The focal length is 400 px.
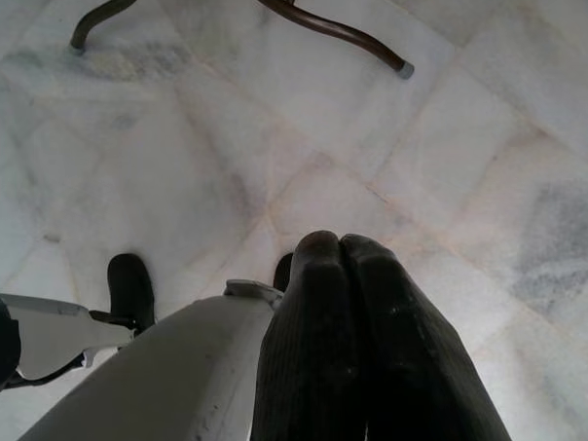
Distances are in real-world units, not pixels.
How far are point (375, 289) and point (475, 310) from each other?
2.100 feet

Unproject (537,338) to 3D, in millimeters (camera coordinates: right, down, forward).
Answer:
(387, 187, 613)

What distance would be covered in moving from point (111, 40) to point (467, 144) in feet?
2.253

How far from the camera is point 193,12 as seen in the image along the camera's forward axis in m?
0.739

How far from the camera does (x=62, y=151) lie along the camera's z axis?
74.0cm

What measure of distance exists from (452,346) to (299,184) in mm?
619

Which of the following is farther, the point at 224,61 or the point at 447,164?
the point at 224,61

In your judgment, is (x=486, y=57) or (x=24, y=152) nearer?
(x=486, y=57)

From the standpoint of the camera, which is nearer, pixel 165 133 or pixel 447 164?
pixel 447 164

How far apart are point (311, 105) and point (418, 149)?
0.200 metres

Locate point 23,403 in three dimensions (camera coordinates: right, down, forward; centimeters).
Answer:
(-48.0, 32.5, 69.9)

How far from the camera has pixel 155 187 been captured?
0.707 meters

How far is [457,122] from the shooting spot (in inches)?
26.08

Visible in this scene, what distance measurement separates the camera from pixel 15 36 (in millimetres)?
789

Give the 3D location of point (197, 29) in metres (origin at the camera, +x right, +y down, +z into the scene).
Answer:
(-0.181, -0.356, 0.732)

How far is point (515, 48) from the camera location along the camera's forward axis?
2.188ft

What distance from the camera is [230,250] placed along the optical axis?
0.678 metres

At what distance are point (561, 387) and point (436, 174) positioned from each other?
0.384m

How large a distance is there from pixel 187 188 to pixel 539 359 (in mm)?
646

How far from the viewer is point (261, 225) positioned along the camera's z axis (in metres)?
0.676

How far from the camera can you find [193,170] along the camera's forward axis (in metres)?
0.701
